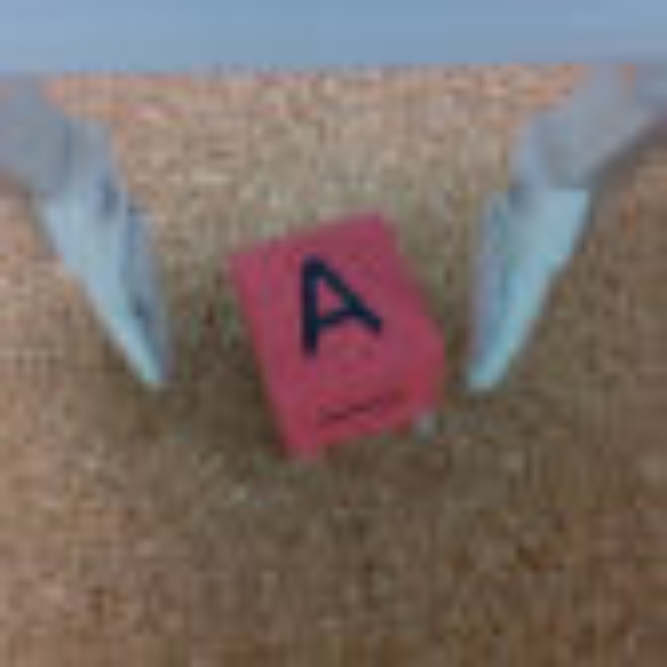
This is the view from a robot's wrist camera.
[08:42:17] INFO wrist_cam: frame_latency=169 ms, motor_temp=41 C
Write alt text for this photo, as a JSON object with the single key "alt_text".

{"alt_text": "A red block marked with a black letter A sits on a speckled brown surface between two gripper jaws."}

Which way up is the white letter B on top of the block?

The letter on top of the block is a black A, not a white B, and it looks upright, with a slight tilt.

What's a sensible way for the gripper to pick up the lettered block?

Close both jaws gently on opposite sides

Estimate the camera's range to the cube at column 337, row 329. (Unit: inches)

6.6 inches.

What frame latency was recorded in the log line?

169 ms

